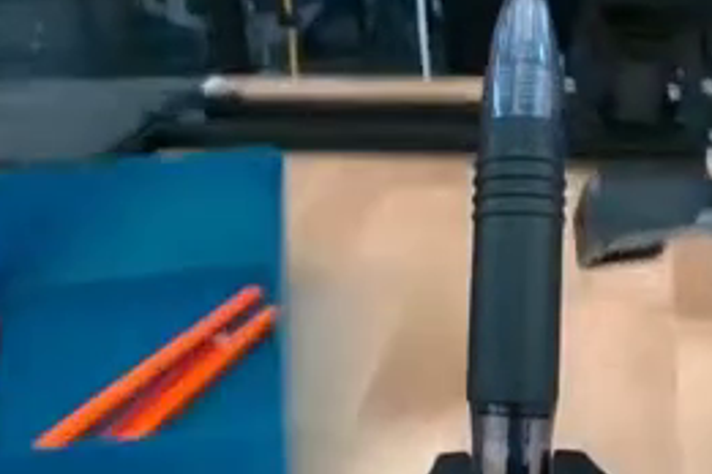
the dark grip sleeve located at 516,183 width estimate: 1.0 cm
